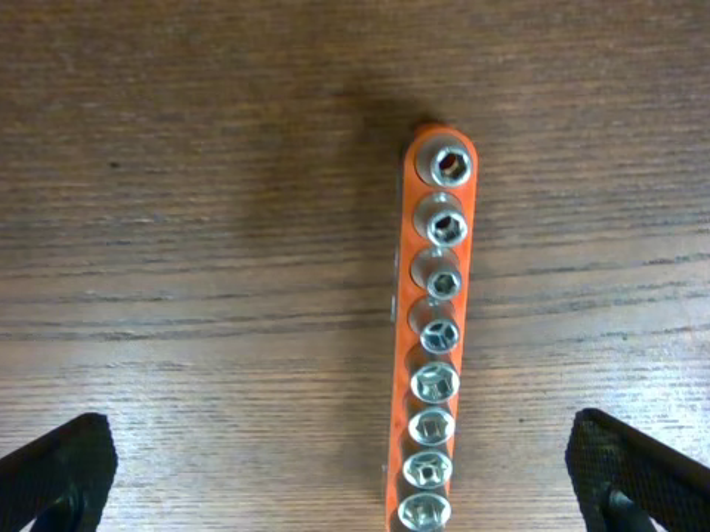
Question: What depth would a depth sensor at the camera report for the spot at (380, 50) (cm)? Round it. Return JSON.
Answer: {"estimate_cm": 11}

Question: What depth would a depth sensor at the camera report for the spot at (172, 330) (cm)? Round it. Return JSON.
Answer: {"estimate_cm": 13}

Question: What depth would a depth sensor at the camera report for the spot at (188, 479) (cm)? Round it. Return JSON.
Answer: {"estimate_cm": 15}

Question: What depth would a depth sensor at the camera report for the spot at (373, 325) (cm)? Round it. Return JSON.
Answer: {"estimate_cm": 13}

Question: What depth would a depth sensor at the camera report for the spot at (672, 280) (cm)? Round it. Return JSON.
Answer: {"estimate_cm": 13}

